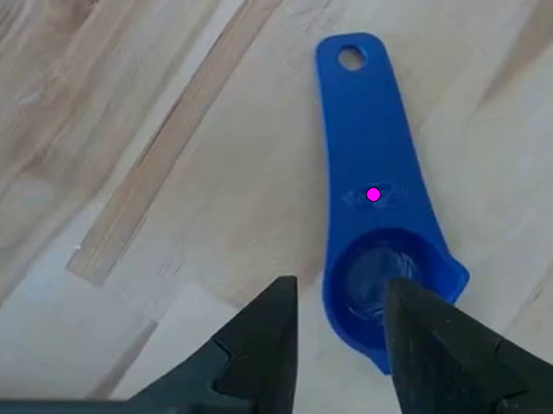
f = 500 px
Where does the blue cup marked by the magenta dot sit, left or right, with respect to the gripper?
right
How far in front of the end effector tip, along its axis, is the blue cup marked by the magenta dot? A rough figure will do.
9 cm
